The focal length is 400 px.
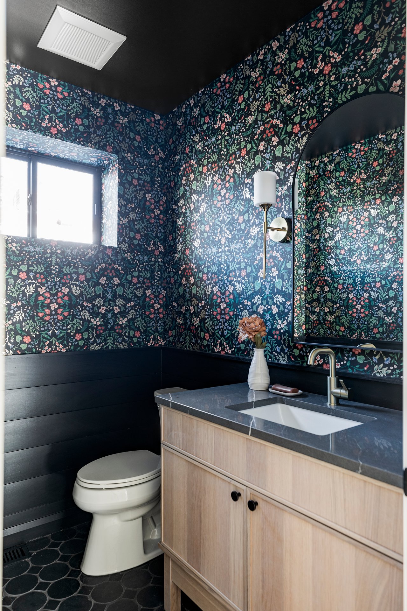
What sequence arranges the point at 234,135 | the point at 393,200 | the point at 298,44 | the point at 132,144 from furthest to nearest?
the point at 132,144 → the point at 234,135 → the point at 298,44 → the point at 393,200

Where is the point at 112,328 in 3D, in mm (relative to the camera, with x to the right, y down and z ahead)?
(-602, 151, 2670)

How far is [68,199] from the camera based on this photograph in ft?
9.07

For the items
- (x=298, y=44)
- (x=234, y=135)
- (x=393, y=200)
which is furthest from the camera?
(x=234, y=135)

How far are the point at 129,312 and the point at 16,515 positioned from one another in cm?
135

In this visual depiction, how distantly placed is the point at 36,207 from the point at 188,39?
4.44 feet

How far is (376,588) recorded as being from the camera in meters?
0.98

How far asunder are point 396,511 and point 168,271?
7.20 feet

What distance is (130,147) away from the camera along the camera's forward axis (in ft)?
9.12

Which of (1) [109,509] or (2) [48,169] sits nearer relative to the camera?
(1) [109,509]

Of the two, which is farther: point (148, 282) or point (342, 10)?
point (148, 282)

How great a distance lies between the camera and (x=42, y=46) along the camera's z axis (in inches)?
85.0

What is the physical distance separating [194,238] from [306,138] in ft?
3.22

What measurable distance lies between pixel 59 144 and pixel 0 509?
250 centimetres

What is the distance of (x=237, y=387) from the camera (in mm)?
1980

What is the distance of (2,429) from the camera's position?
19.0 inches

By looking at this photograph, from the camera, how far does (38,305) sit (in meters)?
2.38

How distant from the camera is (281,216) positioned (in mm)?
2002

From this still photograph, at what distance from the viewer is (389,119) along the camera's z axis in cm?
158

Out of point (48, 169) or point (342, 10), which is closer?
point (342, 10)

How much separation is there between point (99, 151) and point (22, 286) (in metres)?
1.02

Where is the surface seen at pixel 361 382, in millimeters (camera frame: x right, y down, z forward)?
(640, 315, 1637)

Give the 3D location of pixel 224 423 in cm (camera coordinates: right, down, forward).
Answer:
(7, 42, 143)
